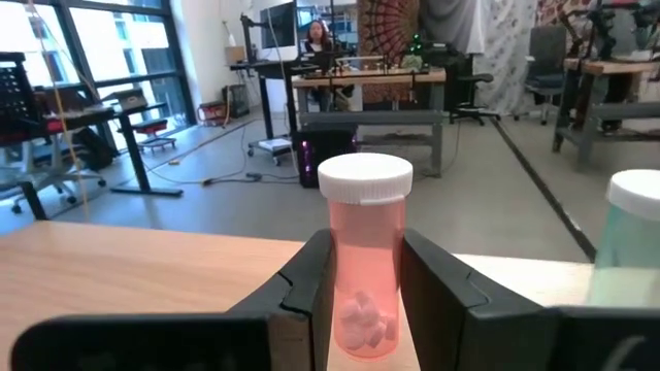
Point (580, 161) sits 2.8 m from the camera.
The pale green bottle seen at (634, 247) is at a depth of 0.1 m.
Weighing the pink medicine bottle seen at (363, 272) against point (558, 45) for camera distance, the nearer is the pink medicine bottle seen at (363, 272).
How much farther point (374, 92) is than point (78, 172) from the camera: 1.4 m.
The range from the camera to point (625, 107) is 2.5 m.
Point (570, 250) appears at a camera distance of 1.8 m.
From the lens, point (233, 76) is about 5.4 m away.
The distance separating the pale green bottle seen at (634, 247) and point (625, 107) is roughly 3.2 m.
